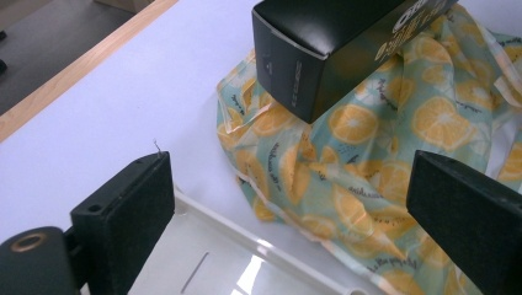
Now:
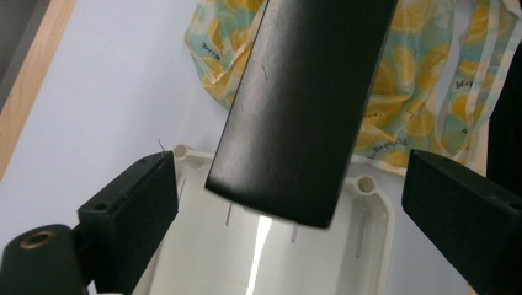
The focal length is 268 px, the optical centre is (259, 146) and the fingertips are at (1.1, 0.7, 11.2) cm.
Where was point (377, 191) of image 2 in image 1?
out of view
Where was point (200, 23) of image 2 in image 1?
[237, 77]
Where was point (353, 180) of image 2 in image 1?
[345, 290]
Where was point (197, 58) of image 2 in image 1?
[222, 105]
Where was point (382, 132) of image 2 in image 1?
[391, 243]
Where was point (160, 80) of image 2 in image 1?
[180, 115]
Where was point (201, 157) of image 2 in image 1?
[186, 204]
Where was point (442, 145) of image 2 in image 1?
[461, 284]
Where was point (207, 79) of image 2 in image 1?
[223, 127]
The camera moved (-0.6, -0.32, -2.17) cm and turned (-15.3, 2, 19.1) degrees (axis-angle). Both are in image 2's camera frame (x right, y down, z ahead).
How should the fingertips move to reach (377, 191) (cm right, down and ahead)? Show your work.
Match in image 1: out of view, so can't triangulate
Depth by eye ≈ 20.0 cm
Right of the camera = (x - centre x) * depth / focal length = (377 - 259) * 20.0 / 268 = 8.8 cm
Down from the camera = (y - centre y) * depth / focal length = (191 - 146) * 20.0 / 268 = 3.4 cm
From the fingertips = (right, down, depth) - fingertips = (8.8, 3.4, 20.0) - (1.1, 0.7, 11.2) = (7.7, 2.7, 8.8) cm
Between the fingers? no
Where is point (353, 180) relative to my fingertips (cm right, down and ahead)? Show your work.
Match in image 1: (345, 290)
Lens distortion: small
With the camera's turn undone = (345, 290) rotated by (15.3, -2, -19.1) degrees = (355, 178)
Disparity in x = 355 - 353 = 2 px, too small to triangulate
Depth by eye ≈ 20.6 cm
Right of the camera = (x - centre x) * depth / focal length = (353 - 259) * 20.6 / 268 = 7.2 cm
Down from the camera = (y - centre y) * depth / focal length = (180 - 146) * 20.6 / 268 = 2.6 cm
From the fingertips = (right, down, depth) - fingertips = (7.2, 2.6, 20.6) - (1.1, 0.7, 11.2) = (6.1, 1.9, 9.4) cm
Between the fingers? no
